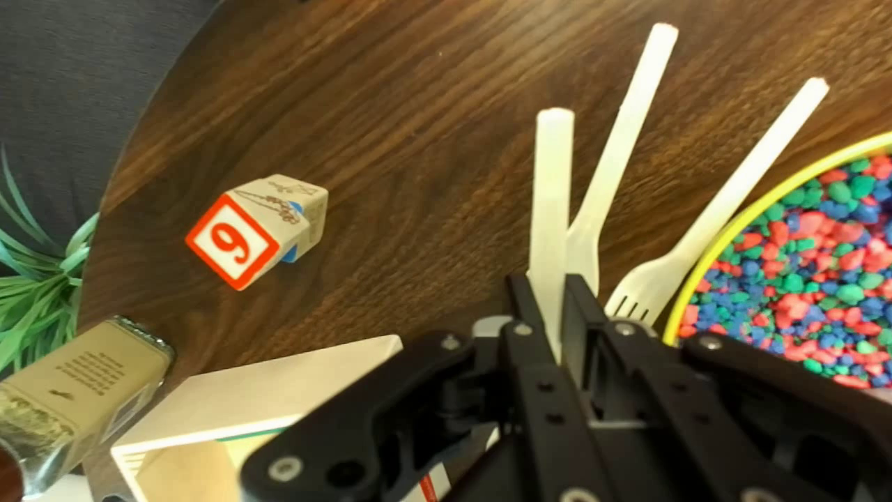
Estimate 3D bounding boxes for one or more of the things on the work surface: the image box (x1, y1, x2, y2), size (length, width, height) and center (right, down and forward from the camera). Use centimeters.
wooden alphabet block: [186, 179, 312, 291]; [3.3, 3.3, 6.0]; [-7.7, -1.3, 22.9] cm

